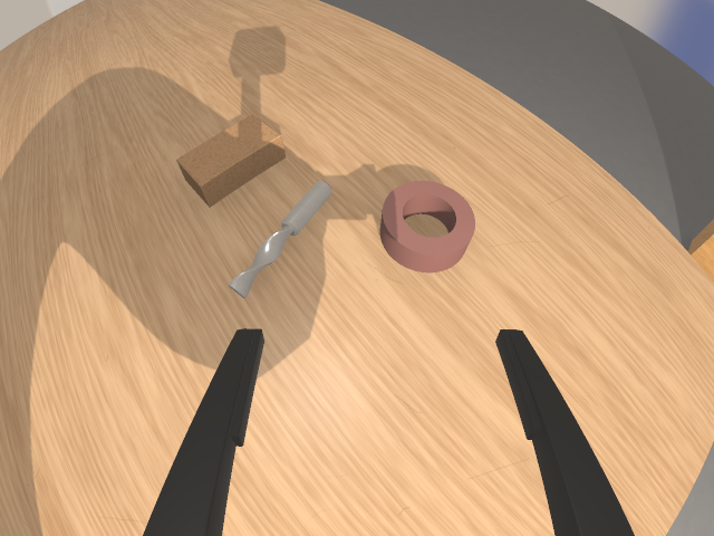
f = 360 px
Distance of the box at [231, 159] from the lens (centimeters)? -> Depth: 22.4cm.
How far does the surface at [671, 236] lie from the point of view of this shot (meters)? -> Its depth is about 0.233m.
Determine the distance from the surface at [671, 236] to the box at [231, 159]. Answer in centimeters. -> Just about 35.8cm.
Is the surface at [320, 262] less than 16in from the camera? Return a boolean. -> true
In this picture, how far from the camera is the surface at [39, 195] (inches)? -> Estimated at 9.5in.
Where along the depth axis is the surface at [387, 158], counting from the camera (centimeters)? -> Roughly 25.8cm from the viewpoint.
